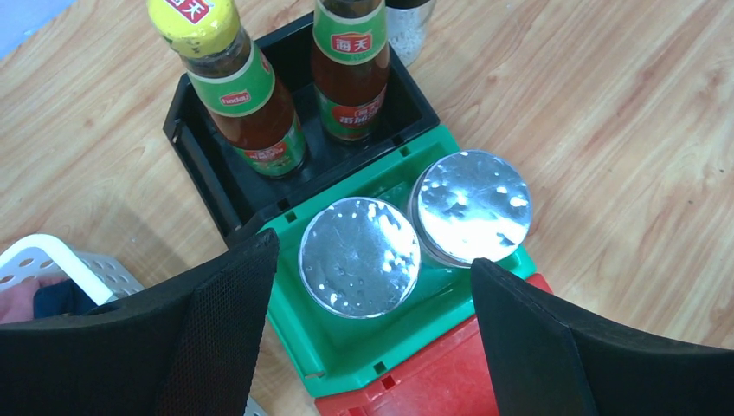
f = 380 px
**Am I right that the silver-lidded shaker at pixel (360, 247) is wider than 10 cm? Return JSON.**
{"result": false}

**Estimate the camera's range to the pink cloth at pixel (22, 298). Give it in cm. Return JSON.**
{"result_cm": 23.7}

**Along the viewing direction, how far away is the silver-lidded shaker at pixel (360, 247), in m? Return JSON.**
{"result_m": 0.172}

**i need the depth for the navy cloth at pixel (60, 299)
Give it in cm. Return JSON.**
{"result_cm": 23.9}

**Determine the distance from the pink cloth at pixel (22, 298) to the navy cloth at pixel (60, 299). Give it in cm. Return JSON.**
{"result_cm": 2.3}

